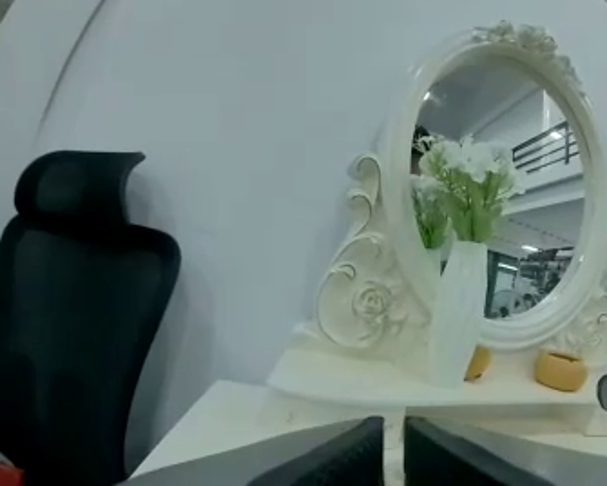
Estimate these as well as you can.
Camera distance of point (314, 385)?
About 30.5 centimeters from the camera.
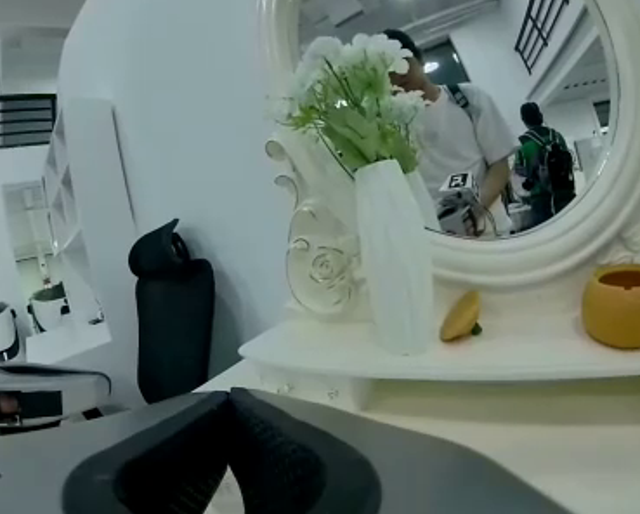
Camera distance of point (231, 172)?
About 60.3 centimeters from the camera.
